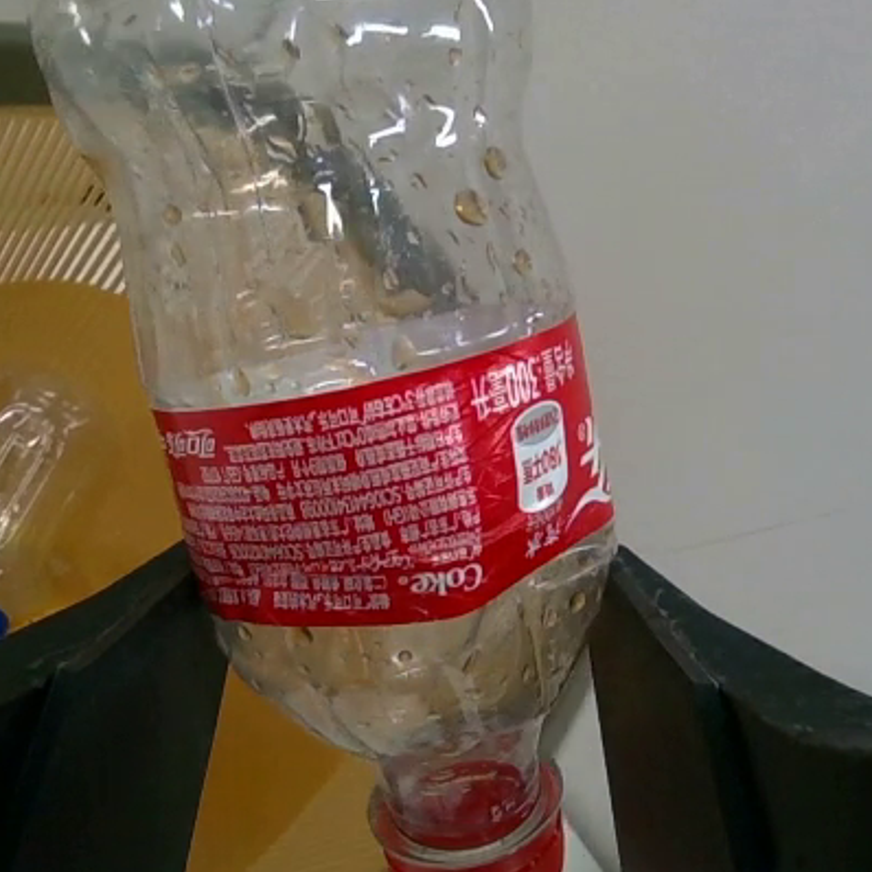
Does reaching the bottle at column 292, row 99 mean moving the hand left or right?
Left.
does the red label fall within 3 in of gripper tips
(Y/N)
Y.
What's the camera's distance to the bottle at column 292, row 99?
About 4.6 in.
